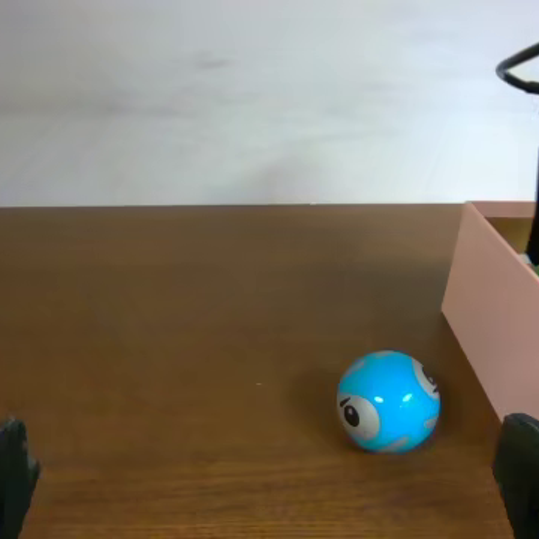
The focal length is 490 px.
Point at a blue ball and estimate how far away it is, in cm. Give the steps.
Location: (390, 399)
Opposite edges: (337, 402), (439, 402)
Apparent span = 439 - 337 = 102 px
Real span ≈ 5.6 cm
Depth = focal length · real span / apparent span = 490 · 5.6 / 102 = 26.9 cm
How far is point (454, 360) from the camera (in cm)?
36.9
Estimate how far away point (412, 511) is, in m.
0.261
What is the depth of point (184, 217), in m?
0.586
